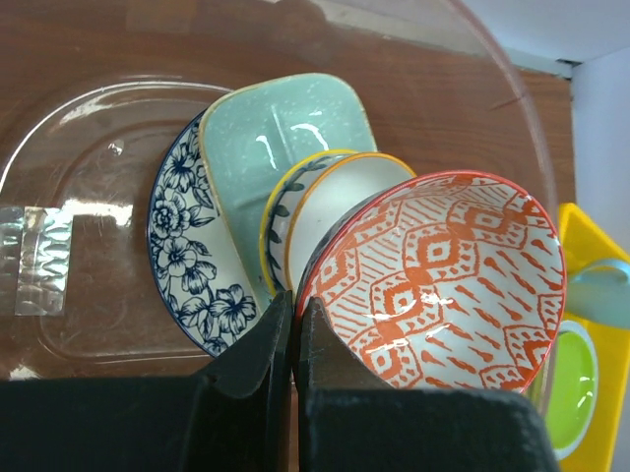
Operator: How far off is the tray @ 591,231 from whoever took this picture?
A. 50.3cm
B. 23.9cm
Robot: A
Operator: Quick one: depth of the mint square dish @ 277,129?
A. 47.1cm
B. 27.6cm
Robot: B
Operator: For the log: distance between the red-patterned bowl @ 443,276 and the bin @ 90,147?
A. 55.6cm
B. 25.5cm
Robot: B
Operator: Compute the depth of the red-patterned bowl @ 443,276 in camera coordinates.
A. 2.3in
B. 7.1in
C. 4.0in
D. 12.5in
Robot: B
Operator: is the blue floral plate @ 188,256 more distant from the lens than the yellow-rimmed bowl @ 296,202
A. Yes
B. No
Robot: A
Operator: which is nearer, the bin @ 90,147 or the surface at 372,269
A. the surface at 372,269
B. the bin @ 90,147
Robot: A
